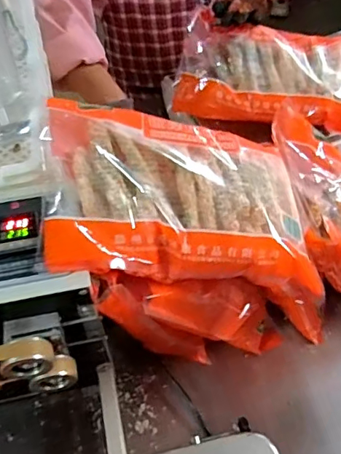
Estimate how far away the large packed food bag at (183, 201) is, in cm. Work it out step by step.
Edges: (42, 246), (321, 279)
True size ≈ 30.8 cm
Size in pixels = √((321 − 42)² + (279 − 246)²) = 281 px
Focal length ≈ 490 px
Depth = focal length × true size / size in pixels = 490 × 30.8 / 281 = 53.7 cm
